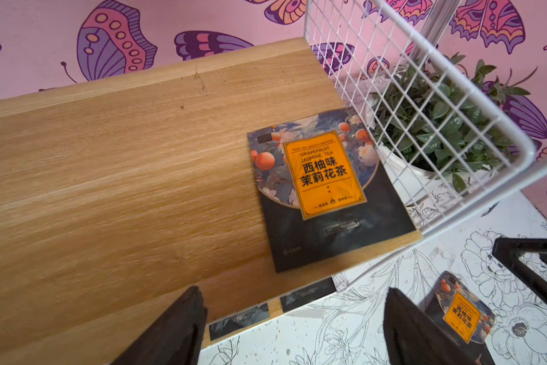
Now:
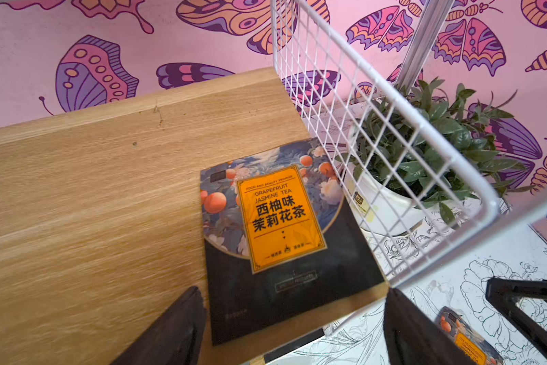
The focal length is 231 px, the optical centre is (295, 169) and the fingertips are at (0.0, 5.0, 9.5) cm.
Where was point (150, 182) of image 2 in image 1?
[202, 142]
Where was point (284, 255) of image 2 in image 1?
[330, 206]
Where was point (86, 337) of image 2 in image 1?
[169, 265]
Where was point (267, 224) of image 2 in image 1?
[313, 180]
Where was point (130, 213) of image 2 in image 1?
[189, 168]
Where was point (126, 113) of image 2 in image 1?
[169, 78]
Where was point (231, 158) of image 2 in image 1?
[273, 122]
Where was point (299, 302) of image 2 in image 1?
[344, 243]
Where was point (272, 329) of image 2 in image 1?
[323, 263]
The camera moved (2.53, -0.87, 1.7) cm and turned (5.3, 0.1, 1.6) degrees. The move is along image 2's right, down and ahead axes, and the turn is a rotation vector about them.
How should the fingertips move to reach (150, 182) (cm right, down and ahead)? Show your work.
Same point in image 1: (202, 142)
Lens distortion: small
Without the rotation = (202, 142) rotated by (-5.3, -0.1, -1.6) degrees = (202, 166)
Shift in x = 202 − 150 = 52 px
Pixels from centre = 202 − 295 = -93 px
Depth = (focal length × move right − pixels from centre × move ahead) ÷ shift = (231 × 2.53 − (-93) × 1.7) ÷ 52 = (584.43 − (-158.1)) ÷ 52 = 742.53 ÷ 52 = 14.3 cm
Right of the camera = (x − centre x) × depth ÷ focal length = (150 − 295) × 14.3 ÷ 231 = -9.0 cm
Down from the camera = (y − centre y) × depth ÷ focal length = (182 − 169) × 14.3 ÷ 231 = 0.8 cm
From the fingertips = (right, down, depth) − fingertips = (-9.0, 0.8, 14.3) − (0.0, 5.0, 9.5) = (-9.0, -4.2, 4.8) cm
If I closed now, would that point be between the fingertips? no
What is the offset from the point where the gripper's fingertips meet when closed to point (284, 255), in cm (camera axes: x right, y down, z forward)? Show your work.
Same point in image 1: (330, 206)
Lens distortion: small
Without the rotation = (330, 206) rotated by (-5.3, -0.1, -1.6) degrees = (332, 227)
Shift in x = 332 − 284 = 48 px
Pixels from centre = 332 − 295 = 37 px
Depth = (focal length × move right − pixels from centre × move ahead) ÷ shift = (231 × 2.53 − 37 × 1.7) ÷ 48 = (584.43 − 62.9) ÷ 48 = 521.53 ÷ 48 = 10.9 cm
Right of the camera ≈ -0.5 cm
Down from the camera ≈ 3.8 cm
From the fingertips = (right, down, depth) − fingertips = (-0.5, 3.8, 10.9) − (0.0, 5.0, 9.5) = (-0.5, -1.2, 1.4) cm
If I closed now, would that point be between the fingertips? no
